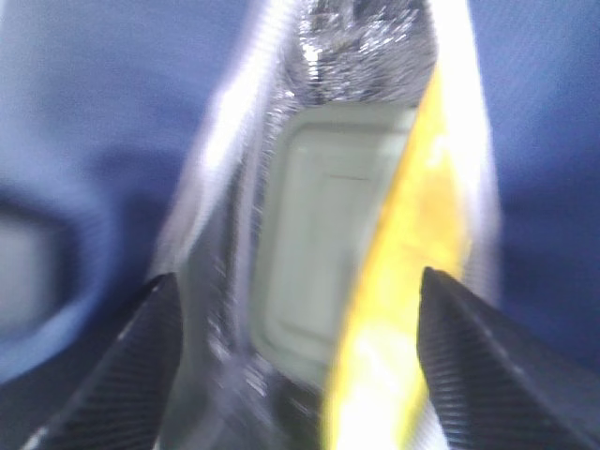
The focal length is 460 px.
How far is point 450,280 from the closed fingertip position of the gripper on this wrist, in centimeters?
3.9

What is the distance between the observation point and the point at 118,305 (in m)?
0.100

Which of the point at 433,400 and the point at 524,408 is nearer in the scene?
the point at 524,408

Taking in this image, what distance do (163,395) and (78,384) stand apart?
39 millimetres

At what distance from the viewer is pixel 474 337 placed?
0.088m

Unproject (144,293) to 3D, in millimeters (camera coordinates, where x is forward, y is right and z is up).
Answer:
(103, -35, -19)

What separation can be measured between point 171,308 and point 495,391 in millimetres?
72

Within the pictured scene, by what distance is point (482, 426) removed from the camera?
0.275 feet

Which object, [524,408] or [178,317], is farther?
[178,317]

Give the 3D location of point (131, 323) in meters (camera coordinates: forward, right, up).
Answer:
(0.091, -0.034, -0.023)

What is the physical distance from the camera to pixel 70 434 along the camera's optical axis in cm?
6.5

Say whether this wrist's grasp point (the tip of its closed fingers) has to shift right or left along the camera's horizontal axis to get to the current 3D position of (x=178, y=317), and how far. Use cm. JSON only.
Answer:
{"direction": "left", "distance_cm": 3.0}

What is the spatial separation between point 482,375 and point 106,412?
66mm

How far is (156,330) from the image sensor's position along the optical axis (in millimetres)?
100

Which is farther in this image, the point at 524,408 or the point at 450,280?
the point at 450,280

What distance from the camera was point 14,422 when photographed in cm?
6.1

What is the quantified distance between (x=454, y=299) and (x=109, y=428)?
7.1 centimetres

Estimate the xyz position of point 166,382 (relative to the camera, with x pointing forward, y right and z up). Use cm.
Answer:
(10.8, -3.2, -4.1)

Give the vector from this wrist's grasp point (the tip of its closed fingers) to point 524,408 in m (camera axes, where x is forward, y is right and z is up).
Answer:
(-0.052, 0.034, -0.004)

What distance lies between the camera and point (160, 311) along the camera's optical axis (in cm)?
10.3

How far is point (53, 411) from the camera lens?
6.4 cm

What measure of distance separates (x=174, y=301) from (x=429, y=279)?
2.47 inches

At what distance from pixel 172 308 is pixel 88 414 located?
41 millimetres

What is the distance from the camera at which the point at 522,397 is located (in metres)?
0.070
